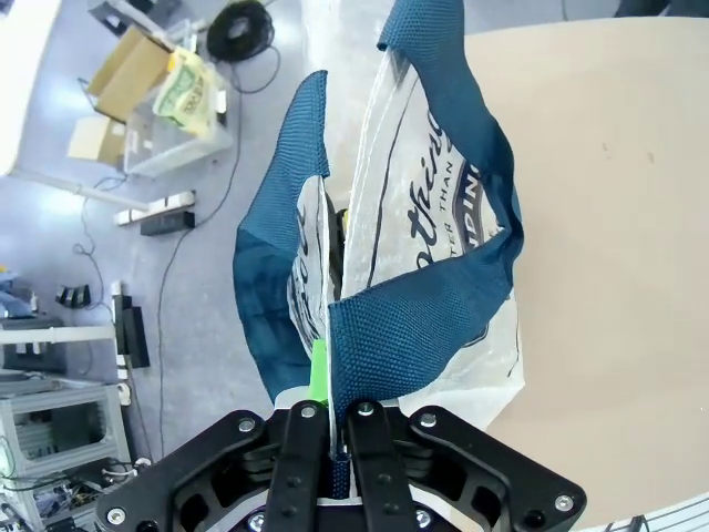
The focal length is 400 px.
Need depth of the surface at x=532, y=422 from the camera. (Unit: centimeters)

37.0 cm

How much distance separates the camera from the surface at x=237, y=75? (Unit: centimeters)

168.0 cm

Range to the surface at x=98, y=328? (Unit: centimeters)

188.6 cm

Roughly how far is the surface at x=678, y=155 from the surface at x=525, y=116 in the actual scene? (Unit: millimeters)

187 mm

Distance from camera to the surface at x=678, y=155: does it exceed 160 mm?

Yes

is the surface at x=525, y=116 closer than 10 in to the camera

No

